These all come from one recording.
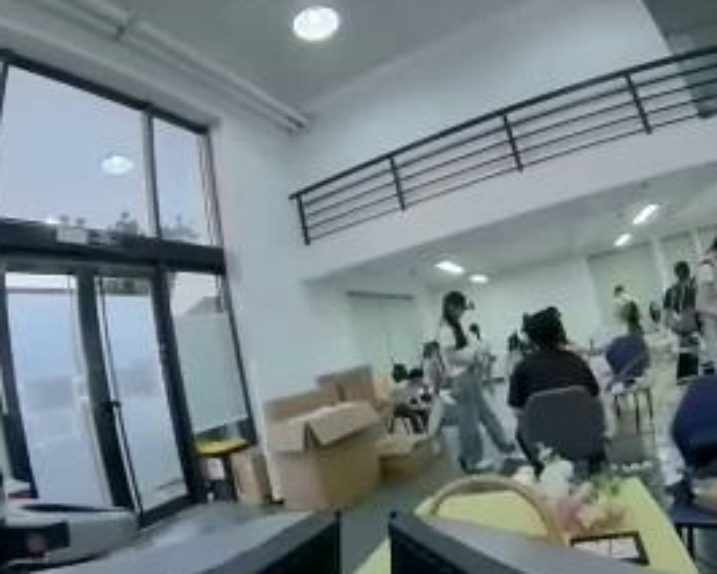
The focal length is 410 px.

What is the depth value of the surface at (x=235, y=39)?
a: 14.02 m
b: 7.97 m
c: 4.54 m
c
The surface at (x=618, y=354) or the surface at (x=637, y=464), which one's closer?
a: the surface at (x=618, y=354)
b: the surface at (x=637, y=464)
b
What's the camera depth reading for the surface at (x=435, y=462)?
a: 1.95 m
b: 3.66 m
b
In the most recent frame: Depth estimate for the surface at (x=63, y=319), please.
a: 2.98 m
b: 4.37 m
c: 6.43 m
a
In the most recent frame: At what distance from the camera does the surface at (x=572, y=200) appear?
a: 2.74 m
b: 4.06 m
b
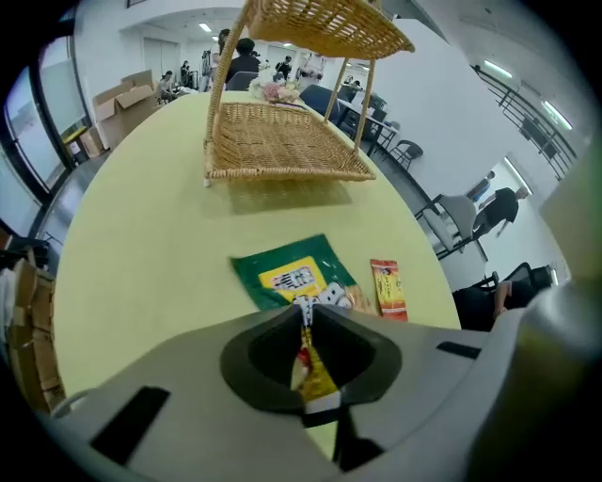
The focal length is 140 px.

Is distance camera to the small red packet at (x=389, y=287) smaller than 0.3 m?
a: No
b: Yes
b
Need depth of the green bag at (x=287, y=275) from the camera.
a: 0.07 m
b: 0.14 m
b
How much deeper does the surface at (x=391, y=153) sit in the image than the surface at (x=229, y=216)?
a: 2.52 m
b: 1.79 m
a
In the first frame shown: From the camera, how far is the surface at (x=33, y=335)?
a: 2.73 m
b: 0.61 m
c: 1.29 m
a
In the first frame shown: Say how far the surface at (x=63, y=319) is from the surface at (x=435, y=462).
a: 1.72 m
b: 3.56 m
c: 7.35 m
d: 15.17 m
b
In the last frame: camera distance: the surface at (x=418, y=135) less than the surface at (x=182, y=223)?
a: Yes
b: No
b
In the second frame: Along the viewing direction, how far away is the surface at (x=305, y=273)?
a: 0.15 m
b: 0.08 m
a
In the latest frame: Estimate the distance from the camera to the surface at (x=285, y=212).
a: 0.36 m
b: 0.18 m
b
